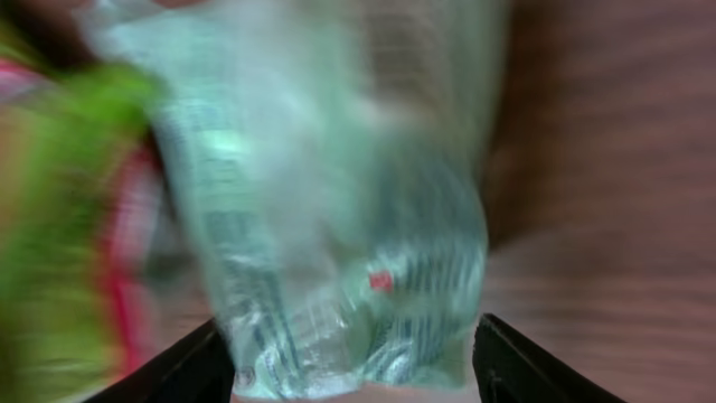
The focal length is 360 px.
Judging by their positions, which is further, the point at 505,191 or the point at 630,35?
the point at 505,191

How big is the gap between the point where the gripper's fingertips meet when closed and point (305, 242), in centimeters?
2.7

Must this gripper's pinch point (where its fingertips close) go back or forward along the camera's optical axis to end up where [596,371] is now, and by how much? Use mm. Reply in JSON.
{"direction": "forward", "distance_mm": 25}

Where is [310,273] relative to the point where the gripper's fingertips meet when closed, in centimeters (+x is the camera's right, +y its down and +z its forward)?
(-1.2, -1.5, 0.2)

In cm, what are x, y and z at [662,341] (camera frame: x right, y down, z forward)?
(9.4, 4.3, 11.0)

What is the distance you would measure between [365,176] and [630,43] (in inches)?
2.60

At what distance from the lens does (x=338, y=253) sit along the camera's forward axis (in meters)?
0.096

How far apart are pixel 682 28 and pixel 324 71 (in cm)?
7.8

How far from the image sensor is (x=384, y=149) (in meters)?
0.091

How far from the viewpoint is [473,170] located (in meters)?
0.097

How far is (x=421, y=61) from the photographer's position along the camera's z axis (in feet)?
0.279

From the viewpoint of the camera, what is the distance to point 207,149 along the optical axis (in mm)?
97

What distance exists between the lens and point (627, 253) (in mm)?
100

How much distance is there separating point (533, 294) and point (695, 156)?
0.054 m

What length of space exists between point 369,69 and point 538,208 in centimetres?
5.9

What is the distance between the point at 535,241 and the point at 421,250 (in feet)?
0.115

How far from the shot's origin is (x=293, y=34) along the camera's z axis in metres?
0.087

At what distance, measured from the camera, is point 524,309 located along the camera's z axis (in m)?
0.115

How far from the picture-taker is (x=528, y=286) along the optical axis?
111 mm

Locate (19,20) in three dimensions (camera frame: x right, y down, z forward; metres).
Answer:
(-0.099, -0.053, 0.106)

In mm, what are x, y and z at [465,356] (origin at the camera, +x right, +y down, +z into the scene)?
(35, 49, 114)

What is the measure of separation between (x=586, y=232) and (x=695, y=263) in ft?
0.097

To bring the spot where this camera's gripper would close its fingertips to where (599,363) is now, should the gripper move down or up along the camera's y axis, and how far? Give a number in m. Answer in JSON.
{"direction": "down", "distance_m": 0.019}
